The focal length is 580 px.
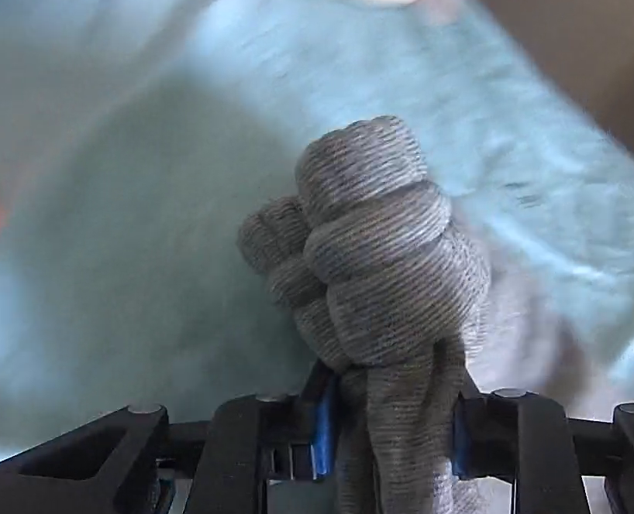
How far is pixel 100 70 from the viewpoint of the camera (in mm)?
273

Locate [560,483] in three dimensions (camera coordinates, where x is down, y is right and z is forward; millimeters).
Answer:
(32, 33, 71)

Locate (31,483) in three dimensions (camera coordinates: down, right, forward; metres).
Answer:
(0.032, -0.041, 0.070)

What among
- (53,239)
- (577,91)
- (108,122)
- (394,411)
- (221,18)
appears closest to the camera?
(394,411)

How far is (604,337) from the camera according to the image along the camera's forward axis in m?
0.331

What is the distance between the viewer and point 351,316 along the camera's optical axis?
0.134 m

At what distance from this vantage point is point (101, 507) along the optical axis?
2.66 inches

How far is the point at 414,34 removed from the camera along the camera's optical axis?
18.70 inches

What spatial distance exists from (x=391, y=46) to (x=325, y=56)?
0.267 feet

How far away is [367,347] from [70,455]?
2.82 inches

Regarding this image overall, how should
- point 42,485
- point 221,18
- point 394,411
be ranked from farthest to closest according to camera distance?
point 221,18
point 394,411
point 42,485

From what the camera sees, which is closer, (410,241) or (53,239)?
(410,241)

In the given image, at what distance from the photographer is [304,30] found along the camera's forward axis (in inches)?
15.42

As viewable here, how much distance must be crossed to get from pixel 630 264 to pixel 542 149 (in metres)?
0.122

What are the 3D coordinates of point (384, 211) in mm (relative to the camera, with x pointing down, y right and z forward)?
(-10, 15, 133)

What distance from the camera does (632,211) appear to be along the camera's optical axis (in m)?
0.466

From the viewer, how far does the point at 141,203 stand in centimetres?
23.6

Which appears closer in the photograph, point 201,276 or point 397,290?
point 397,290

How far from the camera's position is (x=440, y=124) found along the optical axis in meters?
0.398

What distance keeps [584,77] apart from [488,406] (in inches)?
71.93

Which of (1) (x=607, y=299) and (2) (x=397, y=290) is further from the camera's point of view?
(1) (x=607, y=299)

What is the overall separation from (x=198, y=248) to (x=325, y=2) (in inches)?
11.43

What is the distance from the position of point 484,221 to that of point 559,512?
0.981 feet
